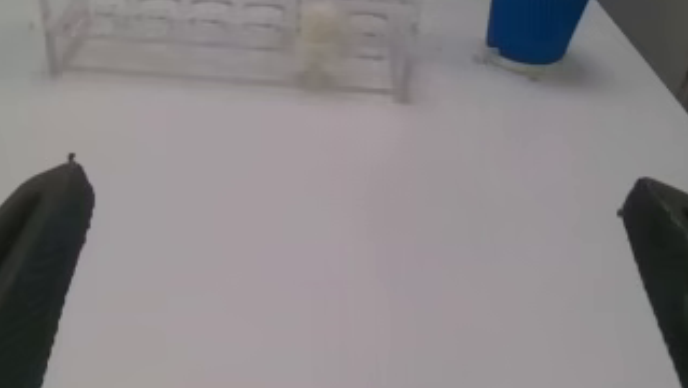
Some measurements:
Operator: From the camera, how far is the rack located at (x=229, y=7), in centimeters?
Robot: 45.9 cm
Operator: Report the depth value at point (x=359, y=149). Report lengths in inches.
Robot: 16.5 in
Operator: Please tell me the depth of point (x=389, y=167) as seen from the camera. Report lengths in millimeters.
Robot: 407 mm
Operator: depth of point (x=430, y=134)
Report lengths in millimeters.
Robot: 441 mm
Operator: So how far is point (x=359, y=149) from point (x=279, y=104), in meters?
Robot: 0.067 m
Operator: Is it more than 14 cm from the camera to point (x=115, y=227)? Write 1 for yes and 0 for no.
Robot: 1
